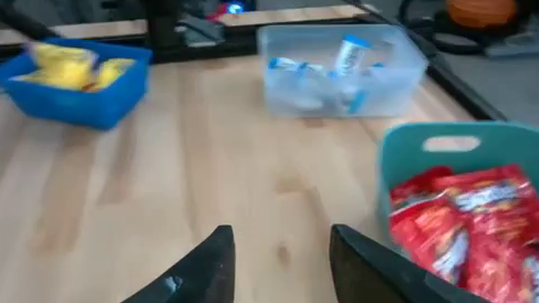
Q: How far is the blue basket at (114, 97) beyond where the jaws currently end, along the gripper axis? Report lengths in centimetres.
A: 31.5 centimetres
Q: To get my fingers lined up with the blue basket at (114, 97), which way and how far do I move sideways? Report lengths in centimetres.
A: 17.1 centimetres to the left
